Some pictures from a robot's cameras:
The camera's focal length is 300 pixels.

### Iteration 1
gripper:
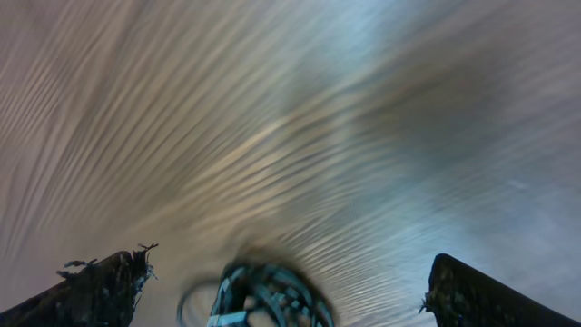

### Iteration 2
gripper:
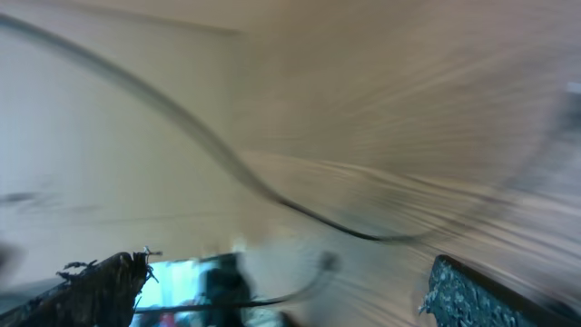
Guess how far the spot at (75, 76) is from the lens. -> 79.2 cm.
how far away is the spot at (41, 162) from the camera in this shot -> 76.7 cm.
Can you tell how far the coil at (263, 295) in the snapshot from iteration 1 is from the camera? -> 22.9 cm.
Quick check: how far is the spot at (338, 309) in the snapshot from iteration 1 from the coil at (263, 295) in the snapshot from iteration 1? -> 6.0 cm.
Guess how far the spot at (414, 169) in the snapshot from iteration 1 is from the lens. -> 17.5 cm.
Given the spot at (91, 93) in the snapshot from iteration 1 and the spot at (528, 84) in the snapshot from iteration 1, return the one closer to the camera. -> The spot at (528, 84) in the snapshot from iteration 1.
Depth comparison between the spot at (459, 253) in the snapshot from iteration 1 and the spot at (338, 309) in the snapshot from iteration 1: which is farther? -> The spot at (338, 309) in the snapshot from iteration 1.
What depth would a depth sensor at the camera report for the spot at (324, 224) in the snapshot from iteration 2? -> 50.7 cm.
